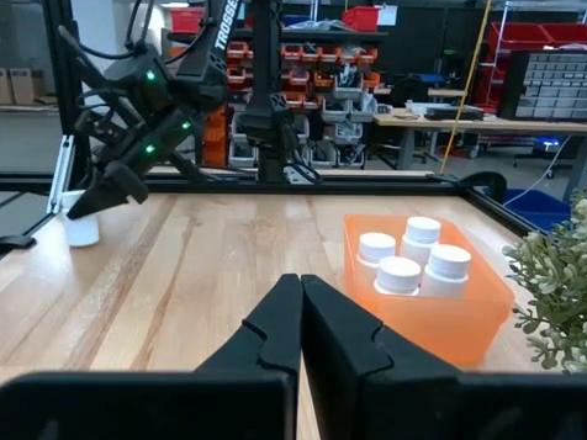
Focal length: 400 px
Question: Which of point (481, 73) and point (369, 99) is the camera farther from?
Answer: point (481, 73)

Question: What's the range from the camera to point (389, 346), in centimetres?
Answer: 6.6

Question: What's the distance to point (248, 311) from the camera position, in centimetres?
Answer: 38.8

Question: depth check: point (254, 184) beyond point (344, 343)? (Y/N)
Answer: Y.

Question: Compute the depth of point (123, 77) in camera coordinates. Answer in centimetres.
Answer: 45.6

